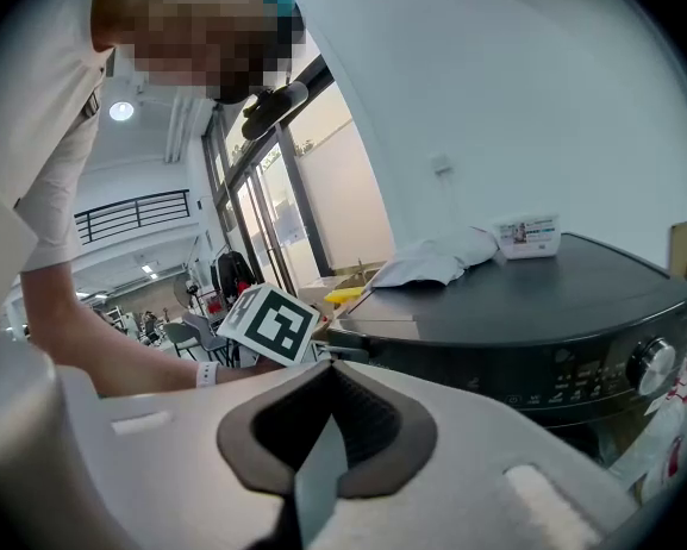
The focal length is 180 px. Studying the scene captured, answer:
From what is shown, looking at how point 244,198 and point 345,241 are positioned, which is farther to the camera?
point 244,198

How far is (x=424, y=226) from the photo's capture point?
0.919 meters

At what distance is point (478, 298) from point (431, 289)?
0.101 meters

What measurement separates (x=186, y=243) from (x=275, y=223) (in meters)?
3.747

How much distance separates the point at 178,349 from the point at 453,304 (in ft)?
8.565

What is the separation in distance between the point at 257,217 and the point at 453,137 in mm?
2373

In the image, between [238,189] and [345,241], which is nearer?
[345,241]

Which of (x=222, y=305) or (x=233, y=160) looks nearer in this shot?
(x=233, y=160)

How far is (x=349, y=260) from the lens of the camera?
67.34 inches

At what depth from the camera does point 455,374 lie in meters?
0.177

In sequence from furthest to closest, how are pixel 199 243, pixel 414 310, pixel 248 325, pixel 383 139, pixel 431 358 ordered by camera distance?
pixel 199 243 → pixel 383 139 → pixel 414 310 → pixel 431 358 → pixel 248 325

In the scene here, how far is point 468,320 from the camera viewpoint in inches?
7.93

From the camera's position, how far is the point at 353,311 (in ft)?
1.201

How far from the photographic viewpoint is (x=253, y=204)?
2.262 m

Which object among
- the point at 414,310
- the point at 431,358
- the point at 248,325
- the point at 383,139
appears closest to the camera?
the point at 248,325

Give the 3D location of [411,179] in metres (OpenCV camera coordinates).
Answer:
(0.366, -0.509, 0.872)

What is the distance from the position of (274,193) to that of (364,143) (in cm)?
146.7

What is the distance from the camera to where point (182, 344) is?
62.65 inches

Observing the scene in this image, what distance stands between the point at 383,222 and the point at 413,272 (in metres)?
1.115

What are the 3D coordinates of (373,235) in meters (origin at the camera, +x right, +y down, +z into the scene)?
(0.250, -0.333, 1.479)

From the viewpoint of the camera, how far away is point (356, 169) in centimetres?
135.2

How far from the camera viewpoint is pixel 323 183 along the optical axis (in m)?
1.585

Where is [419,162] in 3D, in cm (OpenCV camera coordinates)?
(40.0, -58.1, 81.6)
